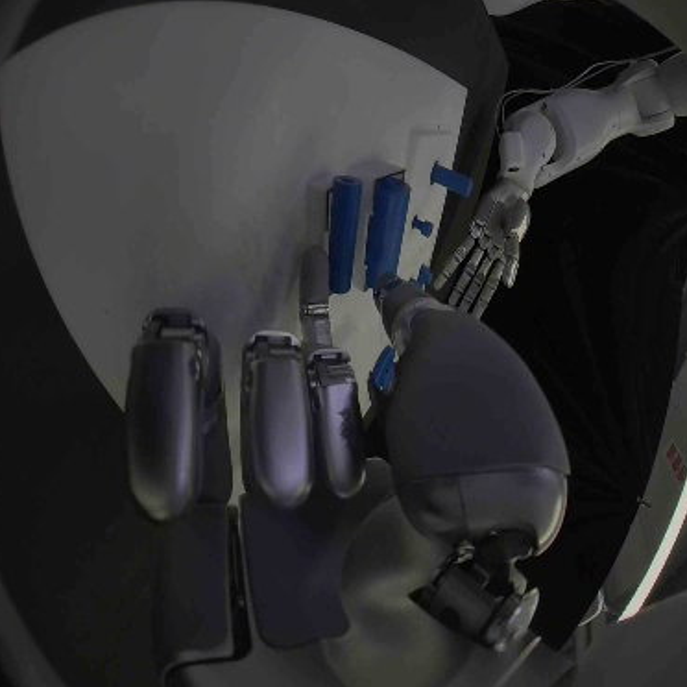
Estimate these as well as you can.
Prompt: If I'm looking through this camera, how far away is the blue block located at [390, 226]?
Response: About 14.5 centimetres.

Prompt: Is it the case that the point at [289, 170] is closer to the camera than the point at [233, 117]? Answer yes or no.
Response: No.

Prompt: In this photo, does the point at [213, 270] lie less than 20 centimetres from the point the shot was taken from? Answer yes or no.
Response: Yes.

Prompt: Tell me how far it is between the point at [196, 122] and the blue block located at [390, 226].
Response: About 11.5 centimetres.

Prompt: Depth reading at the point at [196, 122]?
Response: About 6.2 centimetres.

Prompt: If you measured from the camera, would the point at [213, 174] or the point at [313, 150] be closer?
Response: The point at [213, 174].

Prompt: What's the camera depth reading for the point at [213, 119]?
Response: About 6.5 centimetres.

